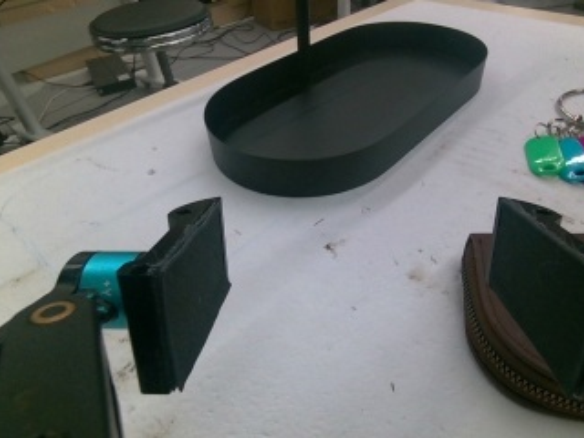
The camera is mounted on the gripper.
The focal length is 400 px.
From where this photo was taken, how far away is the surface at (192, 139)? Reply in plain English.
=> It's 0.337 m away.
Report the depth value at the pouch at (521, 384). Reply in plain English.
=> Depth: 0.147 m.
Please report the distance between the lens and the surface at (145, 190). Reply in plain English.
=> The surface at (145, 190) sits about 0.290 m away.
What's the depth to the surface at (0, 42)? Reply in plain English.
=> Depth: 1.488 m.
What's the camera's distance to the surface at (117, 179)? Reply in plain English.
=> Around 0.304 m.
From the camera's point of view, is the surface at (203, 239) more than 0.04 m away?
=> yep
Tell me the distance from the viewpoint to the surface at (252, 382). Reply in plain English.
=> Somewhere near 0.176 m.
